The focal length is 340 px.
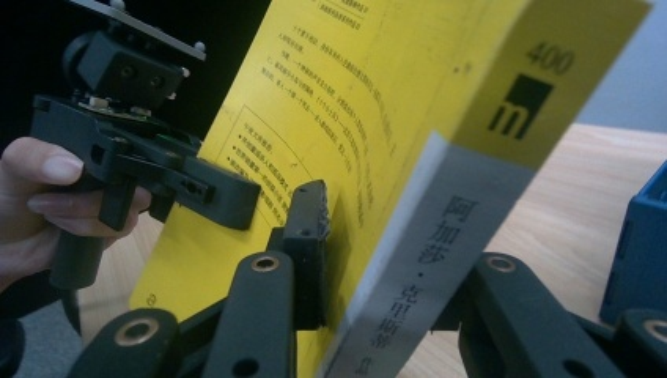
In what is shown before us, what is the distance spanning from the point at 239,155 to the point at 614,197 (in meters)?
0.342

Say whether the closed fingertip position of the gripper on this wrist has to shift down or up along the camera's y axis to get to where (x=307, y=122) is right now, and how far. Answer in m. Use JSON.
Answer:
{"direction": "up", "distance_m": 0.032}

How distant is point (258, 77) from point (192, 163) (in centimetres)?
5.2

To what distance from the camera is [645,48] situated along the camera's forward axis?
1.343 meters

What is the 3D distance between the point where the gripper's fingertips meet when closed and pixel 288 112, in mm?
55

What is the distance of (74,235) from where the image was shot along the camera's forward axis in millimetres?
201

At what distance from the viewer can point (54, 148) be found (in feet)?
0.546

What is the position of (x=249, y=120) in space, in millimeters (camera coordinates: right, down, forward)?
(-41, -33, 168)

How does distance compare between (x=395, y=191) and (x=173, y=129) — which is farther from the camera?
(x=173, y=129)

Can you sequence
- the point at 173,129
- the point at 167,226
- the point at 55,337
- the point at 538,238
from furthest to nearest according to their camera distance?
the point at 55,337 > the point at 538,238 > the point at 173,129 > the point at 167,226

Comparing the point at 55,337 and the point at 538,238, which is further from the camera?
the point at 55,337

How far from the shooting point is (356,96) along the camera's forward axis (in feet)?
0.319

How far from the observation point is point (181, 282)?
7.09 inches

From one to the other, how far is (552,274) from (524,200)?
0.338ft

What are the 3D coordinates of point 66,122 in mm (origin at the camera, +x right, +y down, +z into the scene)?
(-131, -33, 167)

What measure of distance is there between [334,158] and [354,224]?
3.5 centimetres

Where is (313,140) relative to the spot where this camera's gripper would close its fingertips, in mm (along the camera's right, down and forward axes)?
(-16, -24, 11)

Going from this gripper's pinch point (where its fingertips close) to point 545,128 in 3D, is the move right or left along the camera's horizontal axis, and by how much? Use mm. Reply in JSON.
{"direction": "right", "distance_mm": 21}

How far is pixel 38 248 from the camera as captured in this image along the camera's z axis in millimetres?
217

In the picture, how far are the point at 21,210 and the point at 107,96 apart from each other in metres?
0.087

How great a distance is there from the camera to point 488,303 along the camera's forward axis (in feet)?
0.207

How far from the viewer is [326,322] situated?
8.0 cm

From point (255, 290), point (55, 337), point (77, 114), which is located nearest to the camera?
point (255, 290)

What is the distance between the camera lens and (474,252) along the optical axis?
0.195ft

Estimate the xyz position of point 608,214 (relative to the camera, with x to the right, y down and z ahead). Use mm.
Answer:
(240, 23, 296)

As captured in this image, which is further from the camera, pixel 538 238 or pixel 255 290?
pixel 538 238

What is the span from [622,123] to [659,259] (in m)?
1.763
